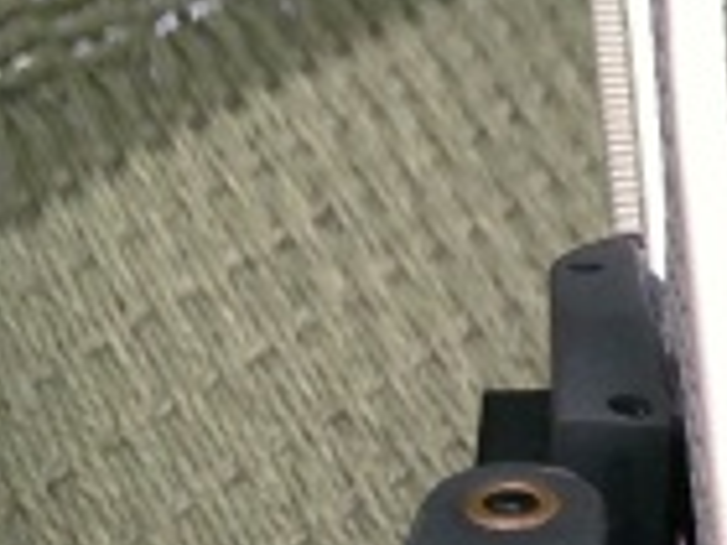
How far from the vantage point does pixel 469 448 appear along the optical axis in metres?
0.267

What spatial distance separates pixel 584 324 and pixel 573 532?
0.031 metres

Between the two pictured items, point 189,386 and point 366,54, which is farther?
point 366,54

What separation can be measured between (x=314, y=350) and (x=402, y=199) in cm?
5.0

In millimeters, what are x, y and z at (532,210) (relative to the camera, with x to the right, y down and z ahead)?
(46, -17, 301)

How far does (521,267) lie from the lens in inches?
11.49

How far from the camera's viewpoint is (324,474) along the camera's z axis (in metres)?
0.271

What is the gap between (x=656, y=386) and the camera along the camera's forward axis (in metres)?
0.089

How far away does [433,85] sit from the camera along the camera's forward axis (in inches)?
13.00

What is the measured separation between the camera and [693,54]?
0.253ft

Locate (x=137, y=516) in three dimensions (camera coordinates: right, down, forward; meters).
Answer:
(-0.051, 0.057, 0.274)

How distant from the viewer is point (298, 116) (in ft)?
1.091

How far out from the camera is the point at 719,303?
0.249ft

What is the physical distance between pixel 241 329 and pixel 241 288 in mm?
12

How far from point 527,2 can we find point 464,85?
3.7cm

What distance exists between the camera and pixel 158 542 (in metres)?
0.270

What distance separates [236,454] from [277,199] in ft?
0.245

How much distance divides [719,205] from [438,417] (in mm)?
200

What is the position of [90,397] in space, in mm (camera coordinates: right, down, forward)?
(-65, 31, 295)
